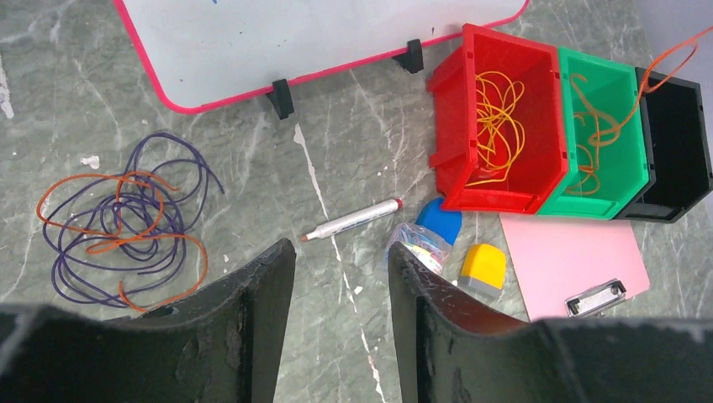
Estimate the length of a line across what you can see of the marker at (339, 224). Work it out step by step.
Actual size ≈ 11.1 cm
Edges: (301, 239), (402, 201)
Size in pixels = √((402 − 301)² + (239 − 201)²) = 108 px
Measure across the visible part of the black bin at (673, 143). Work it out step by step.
Actual size ≈ 18.4 cm
Edges: (659, 222), (693, 82)
Size in pixels = √((693 − 659)² + (222 − 82)²) = 144 px
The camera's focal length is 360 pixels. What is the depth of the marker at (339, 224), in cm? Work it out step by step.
Distance = focal length × actual size ÷ size in pixels = 360 × 11.1 ÷ 108 = 37.0 cm
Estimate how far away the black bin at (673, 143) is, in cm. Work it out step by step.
Distance = focal length × actual size ÷ size in pixels = 360 × 18.4 ÷ 144 = 46.0 cm
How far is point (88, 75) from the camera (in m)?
0.309
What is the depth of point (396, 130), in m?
0.402
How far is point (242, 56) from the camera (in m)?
0.300
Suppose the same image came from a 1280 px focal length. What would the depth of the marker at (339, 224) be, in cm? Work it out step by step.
Distance = focal length × actual size ÷ size in pixels = 1280 × 11.1 ÷ 108 = 131.6 cm
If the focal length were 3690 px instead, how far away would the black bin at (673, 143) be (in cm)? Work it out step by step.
Distance = focal length × actual size ÷ size in pixels = 3690 × 18.4 ÷ 144 = 471.5 cm
